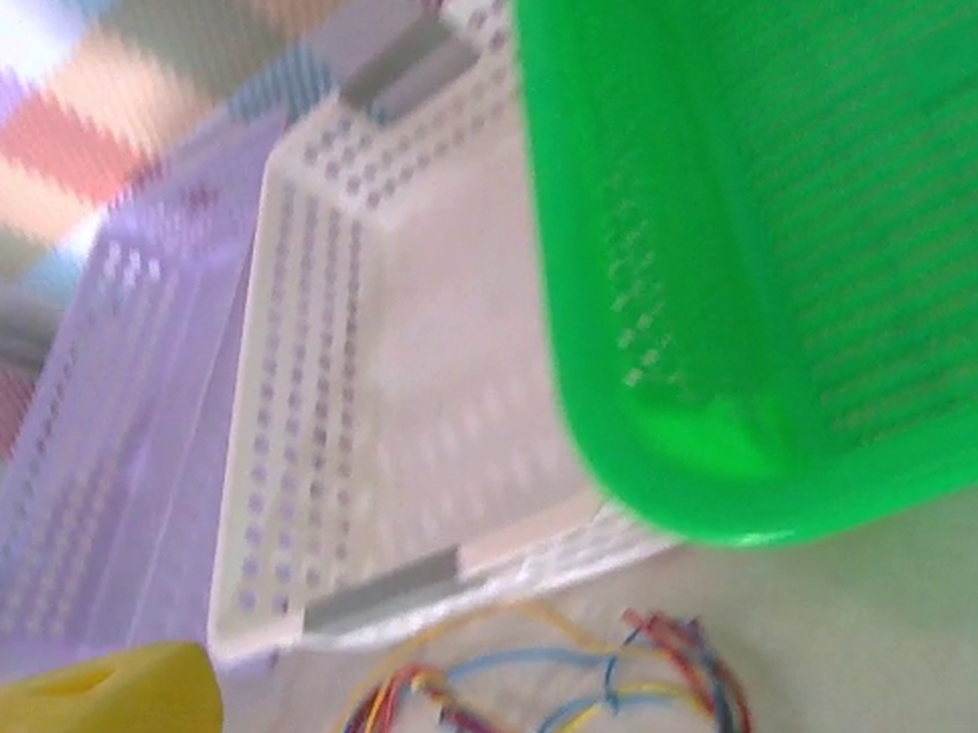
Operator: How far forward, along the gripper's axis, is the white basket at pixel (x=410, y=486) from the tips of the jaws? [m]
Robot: 0.272 meters.
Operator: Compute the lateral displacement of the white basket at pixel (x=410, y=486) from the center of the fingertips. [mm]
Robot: 100 millimeters to the left.
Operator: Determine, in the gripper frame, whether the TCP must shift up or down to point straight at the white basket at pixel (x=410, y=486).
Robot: Down.
